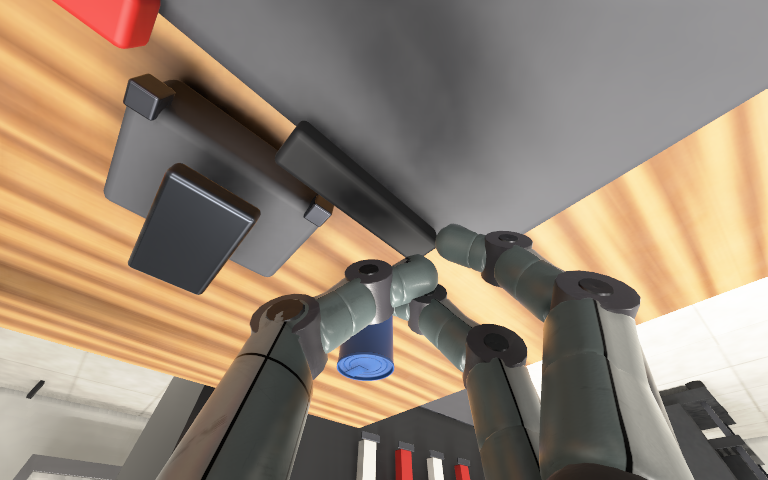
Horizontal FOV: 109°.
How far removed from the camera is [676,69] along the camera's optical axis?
0.107 meters

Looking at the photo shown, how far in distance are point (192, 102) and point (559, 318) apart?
240 mm

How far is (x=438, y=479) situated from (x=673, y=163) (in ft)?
3.816

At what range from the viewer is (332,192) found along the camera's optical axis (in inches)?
4.98

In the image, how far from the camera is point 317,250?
307 millimetres

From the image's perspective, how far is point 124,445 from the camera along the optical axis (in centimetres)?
267.8

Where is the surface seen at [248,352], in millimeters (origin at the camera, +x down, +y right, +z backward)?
(27, -33, -68)

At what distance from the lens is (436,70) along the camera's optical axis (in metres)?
0.108

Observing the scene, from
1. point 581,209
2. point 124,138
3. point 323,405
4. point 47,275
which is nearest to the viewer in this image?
point 124,138

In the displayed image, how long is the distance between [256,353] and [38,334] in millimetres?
625

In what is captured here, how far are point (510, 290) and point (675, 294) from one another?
42.4 cm

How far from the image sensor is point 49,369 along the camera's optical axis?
2175 mm

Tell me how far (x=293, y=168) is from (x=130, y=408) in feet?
12.938

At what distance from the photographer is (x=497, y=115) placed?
0.389ft

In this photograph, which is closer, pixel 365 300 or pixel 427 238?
pixel 365 300

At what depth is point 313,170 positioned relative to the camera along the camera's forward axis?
120 millimetres

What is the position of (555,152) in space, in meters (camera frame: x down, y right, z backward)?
(-0.041, 0.080, -0.129)

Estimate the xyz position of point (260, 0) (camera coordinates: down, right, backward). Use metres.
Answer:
(-0.082, -0.042, -0.095)

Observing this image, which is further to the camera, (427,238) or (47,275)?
(47,275)

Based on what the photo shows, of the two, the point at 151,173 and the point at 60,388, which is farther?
the point at 60,388

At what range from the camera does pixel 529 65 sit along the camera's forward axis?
0.107m

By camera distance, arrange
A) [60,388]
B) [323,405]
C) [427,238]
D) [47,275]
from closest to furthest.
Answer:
[427,238] → [47,275] → [323,405] → [60,388]

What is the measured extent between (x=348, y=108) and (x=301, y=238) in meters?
0.137
